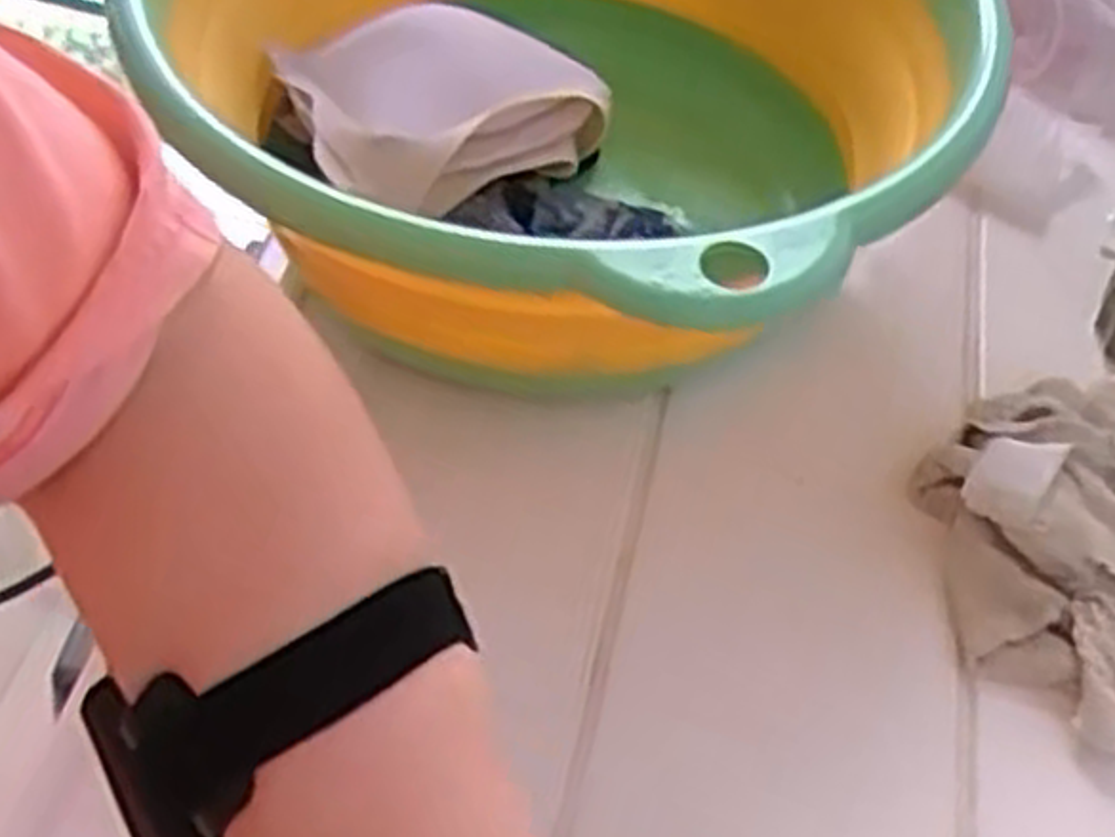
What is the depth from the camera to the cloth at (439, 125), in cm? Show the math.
Opposite edges: (288, 103), (610, 103)
True size across the line of sight ≈ 14.0 cm
Size in the image = 610 - 288 = 322 px
Focal length ≈ 1410 px
Depth = focal length * true size / size in the image = 1410 * 14.0 / 322 = 61.3 cm
